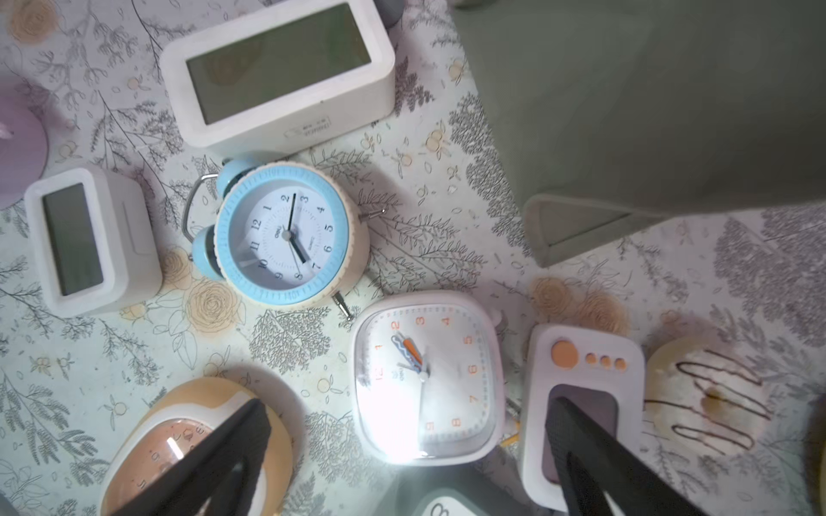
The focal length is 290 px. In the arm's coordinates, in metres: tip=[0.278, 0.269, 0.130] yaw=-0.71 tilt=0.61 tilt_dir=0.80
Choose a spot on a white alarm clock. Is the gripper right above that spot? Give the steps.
White alarm clock: at (424, 357)
Spot straight below the gripper: (404, 363)
Offset right in the image ≈ 0.012 m
Offset up in the image ≈ 0.004 m
Image right, in the arm's axes = (cos(yaw), sin(yaw)) = (cos(-0.71), sin(-0.71)) = (0.758, -0.652)
Image up, in the arm's axes = (-sin(yaw), cos(yaw)) = (0.652, 0.758)
Move = offset right × image right + offset up × image up = 0.012 × (0.758, -0.652) + 0.004 × (0.652, 0.758) = (0.012, -0.005) m
Goal = tip + move = (0.278, 0.269) + (0.012, -0.005) = (0.290, 0.264) m
Length of the move = √(0.012² + (-0.005)²) = 0.013 m
Lined up (within 0.02 m)? 0.013 < 0.02, so yes
